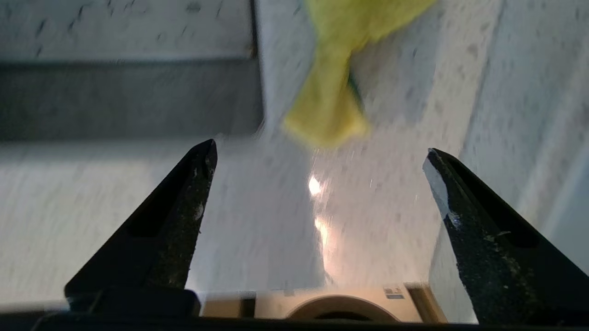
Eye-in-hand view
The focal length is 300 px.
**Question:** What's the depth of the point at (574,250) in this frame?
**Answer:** roughly 11.1 cm

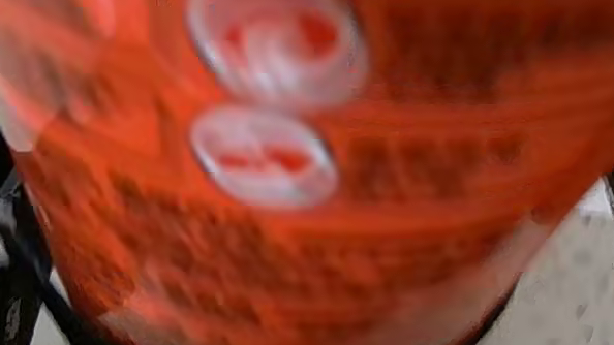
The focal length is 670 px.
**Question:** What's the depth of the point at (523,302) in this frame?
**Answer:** roughly 17.8 cm

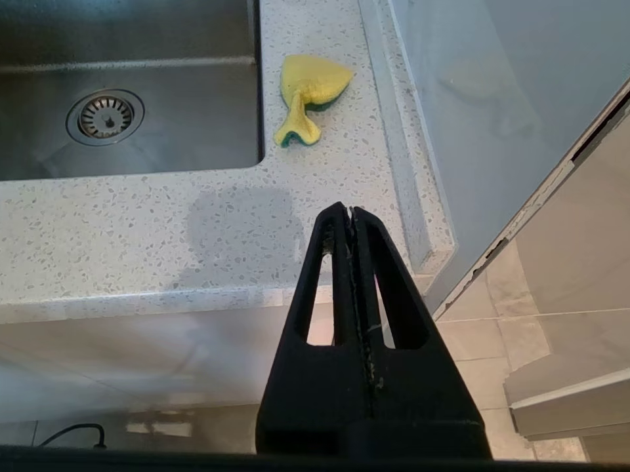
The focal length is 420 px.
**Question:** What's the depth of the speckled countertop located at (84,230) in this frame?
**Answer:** roughly 29.2 cm

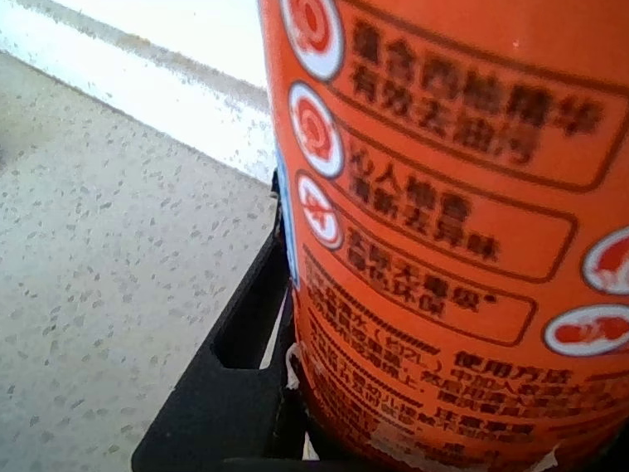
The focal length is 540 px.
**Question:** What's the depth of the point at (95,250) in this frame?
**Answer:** roughly 24.8 cm

